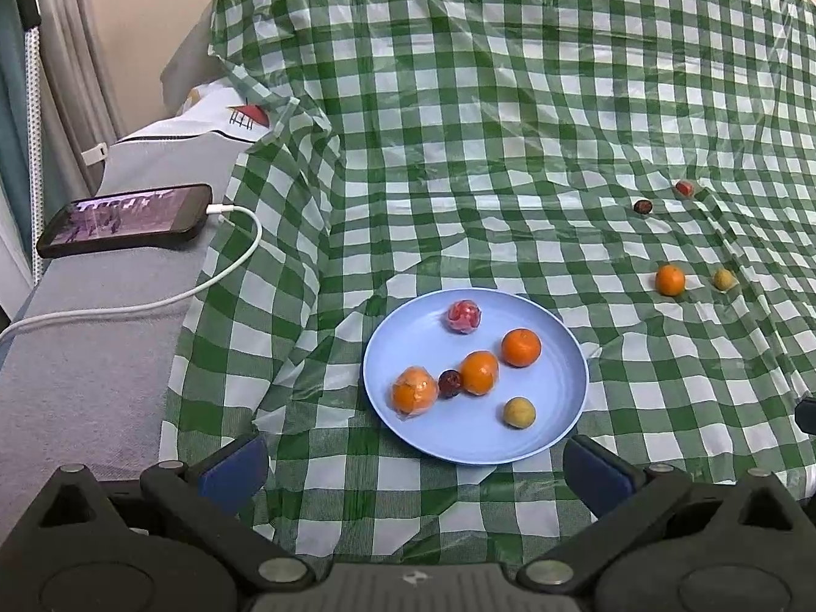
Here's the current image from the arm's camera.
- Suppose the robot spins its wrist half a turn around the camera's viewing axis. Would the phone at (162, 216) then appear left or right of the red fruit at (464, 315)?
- Right.
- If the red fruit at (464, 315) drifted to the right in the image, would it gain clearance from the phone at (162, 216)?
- Yes.
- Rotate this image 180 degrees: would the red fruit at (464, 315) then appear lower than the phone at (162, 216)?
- No.
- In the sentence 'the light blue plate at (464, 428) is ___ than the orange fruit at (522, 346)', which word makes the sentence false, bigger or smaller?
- Smaller.
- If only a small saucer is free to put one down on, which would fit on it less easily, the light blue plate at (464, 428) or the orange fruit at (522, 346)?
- The light blue plate.
